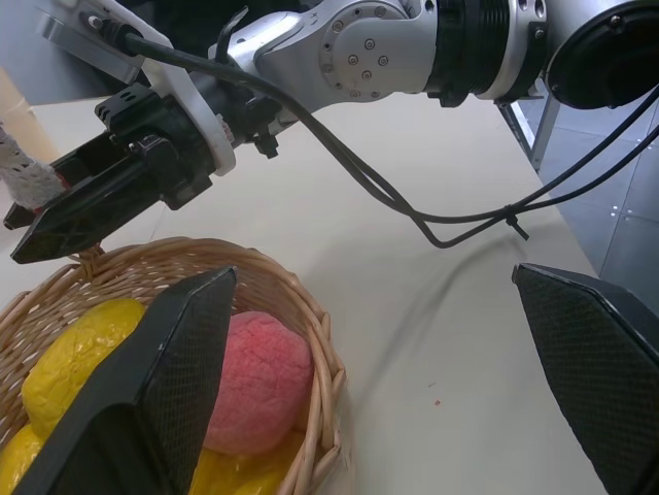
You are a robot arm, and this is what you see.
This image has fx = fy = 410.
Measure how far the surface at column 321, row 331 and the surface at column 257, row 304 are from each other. 3.0 inches
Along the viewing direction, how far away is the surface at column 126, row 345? 2.5 inches
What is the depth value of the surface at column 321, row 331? 8.2 inches
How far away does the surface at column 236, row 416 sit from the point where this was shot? 7.1 inches
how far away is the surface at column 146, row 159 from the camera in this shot 7.4 inches
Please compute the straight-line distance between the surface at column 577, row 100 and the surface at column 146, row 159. 9.2 inches
